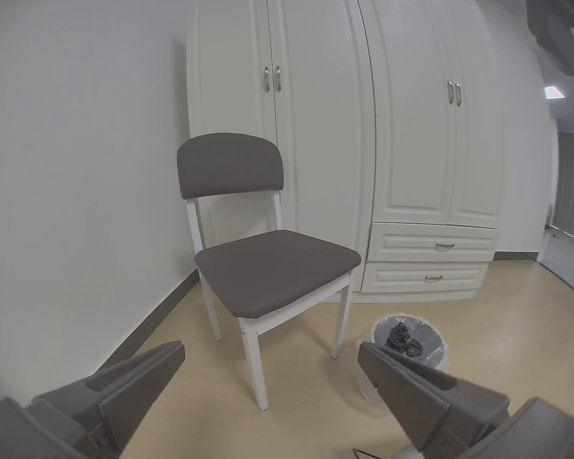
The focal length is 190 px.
viewer distance to pixel 233,142 = 0.609m.
camera range to pixel 381,379 = 0.065m.
real distance pixel 309,207 to pixel 358,195 = 0.213m.
pixel 309,207 z distance from camera = 0.833m.
deeper of pixel 368,102 and pixel 169,155 = Pixel 169,155.
